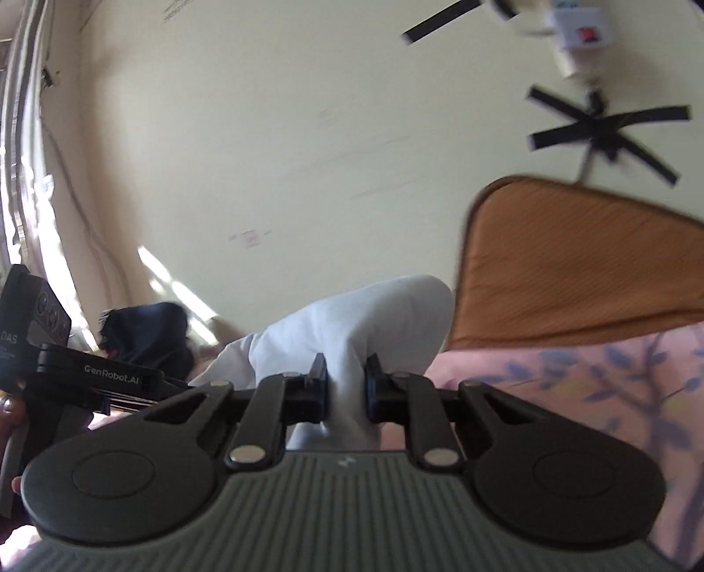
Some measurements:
Input: is the surface at 249,270 closer than 140 cm to the camera
(Y/N)
Output: Y
Input: From this vantage point, how far off is the surface at 518,104? (in cm) Roughly is fine.
Output: 29 cm
Input: Guess how far the surface at 229,226 is from the lens. (in cm) Roughly is fine.
Output: 56 cm
Input: Quick check: how far is the surface at 493,199 from the surface at 229,226? (in cm) Roughly is fine.
Output: 45 cm
Input: Work out how far the surface at 595,268 is from the surface at 518,104. (in cm) Roughly is fine.
Output: 20 cm
Input: Between the surface at 595,268 and the surface at 184,235, how much farther out is the latter? (in cm) Roughly is fine.
Output: 34 cm
Input: Distance of the surface at 222,27 from the lens? (in cm) Roughly is fine.
Output: 40 cm
Input: Taking depth into account, what's the distance between the surface at 184,235 and the surface at 249,270? (in cm) Roughly is fine.
Output: 20 cm
